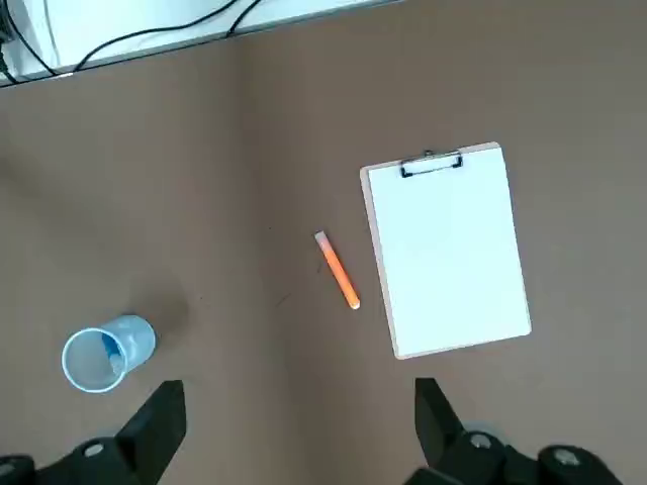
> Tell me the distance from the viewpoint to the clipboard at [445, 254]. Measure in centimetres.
61.2cm
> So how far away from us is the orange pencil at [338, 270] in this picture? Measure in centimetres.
61.2cm
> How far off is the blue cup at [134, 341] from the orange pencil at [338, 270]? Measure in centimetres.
31.6cm
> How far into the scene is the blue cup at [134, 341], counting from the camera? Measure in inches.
22.3in
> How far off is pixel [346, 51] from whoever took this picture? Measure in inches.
23.8in
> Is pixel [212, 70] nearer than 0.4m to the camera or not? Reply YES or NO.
NO
